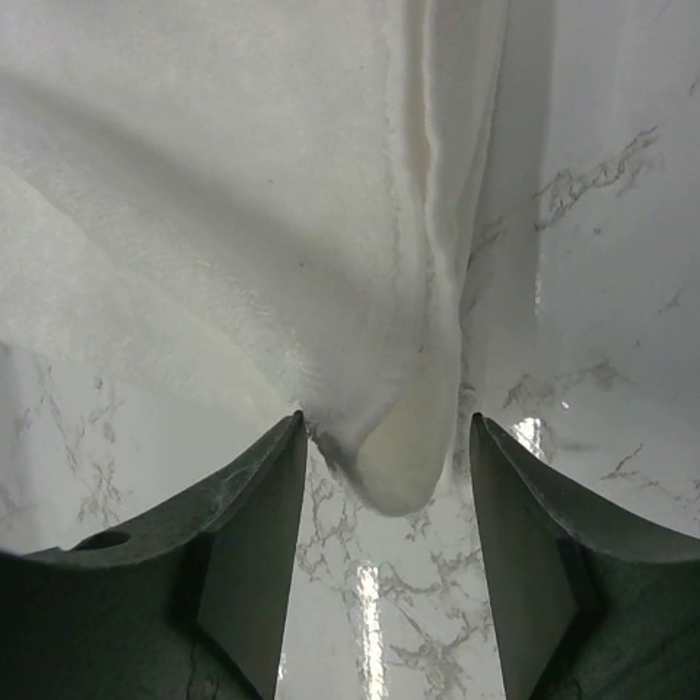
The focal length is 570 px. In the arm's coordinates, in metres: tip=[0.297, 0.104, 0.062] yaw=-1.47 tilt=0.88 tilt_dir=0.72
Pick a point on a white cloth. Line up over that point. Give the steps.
White cloth: pixel (207, 200)
Going straight down, the gripper lands at: (441, 405)
Error right in the picture ≈ -0.105 m
Error up in the picture ≈ 0.066 m
Picture right, in the arm's axes = (cos(yaw), sin(yaw)) = (cos(-1.47), sin(-1.47)) = (0.101, -0.995)
Picture up, in the arm's axes = (-sin(yaw), cos(yaw)) = (0.995, 0.101)
Move = error right × picture right + error up × picture up = -0.105 × (0.101, -0.995) + 0.066 × (0.995, 0.101) = (0.055, 0.111) m
New position = tip + move = (0.297, 0.104) + (0.055, 0.111) = (0.352, 0.215) m
Distance to move = √(0.055² + 0.111²) = 0.124 m
Lined up to begin with (within 0.02 m)? 0.124 ≥ 0.02, so no
